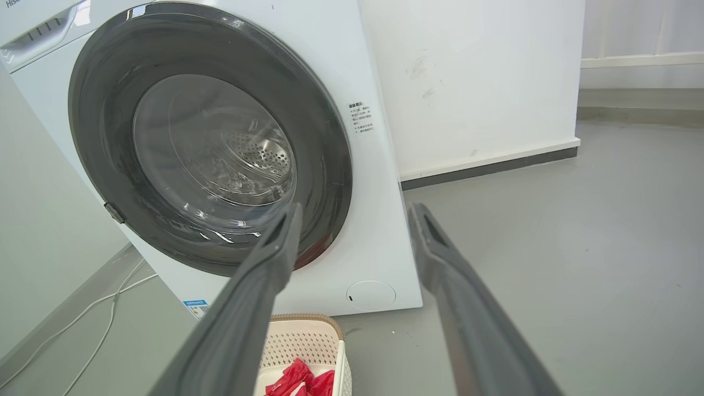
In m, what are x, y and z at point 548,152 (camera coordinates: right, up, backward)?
(0.754, 0.167, -1.007)

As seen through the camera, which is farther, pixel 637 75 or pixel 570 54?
pixel 637 75

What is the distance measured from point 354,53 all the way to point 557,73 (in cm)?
87.7

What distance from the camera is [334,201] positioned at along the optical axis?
0.45 metres

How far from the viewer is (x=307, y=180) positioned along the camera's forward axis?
45.8 centimetres

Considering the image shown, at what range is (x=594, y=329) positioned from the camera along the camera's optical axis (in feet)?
1.71

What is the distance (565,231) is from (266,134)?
2.693ft

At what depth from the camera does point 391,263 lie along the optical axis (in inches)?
22.57

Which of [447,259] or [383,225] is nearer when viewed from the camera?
[447,259]

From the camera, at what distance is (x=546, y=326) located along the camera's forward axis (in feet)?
1.82

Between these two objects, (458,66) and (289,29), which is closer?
(289,29)

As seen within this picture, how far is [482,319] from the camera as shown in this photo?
0.07 meters

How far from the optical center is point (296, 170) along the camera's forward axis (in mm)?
464

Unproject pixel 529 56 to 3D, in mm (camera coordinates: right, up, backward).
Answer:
(584, 452, -857)

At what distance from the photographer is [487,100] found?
3.079ft

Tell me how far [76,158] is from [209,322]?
65.3 centimetres

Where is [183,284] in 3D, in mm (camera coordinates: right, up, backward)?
(-409, -218, -669)

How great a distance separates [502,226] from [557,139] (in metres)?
0.46

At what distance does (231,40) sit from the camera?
339 millimetres

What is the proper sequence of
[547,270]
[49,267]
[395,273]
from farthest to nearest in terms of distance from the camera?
1. [49,267]
2. [547,270]
3. [395,273]

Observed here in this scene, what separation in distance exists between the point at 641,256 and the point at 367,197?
0.69 m

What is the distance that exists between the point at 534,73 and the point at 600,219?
0.50 metres

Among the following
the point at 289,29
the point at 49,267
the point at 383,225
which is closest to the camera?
the point at 289,29
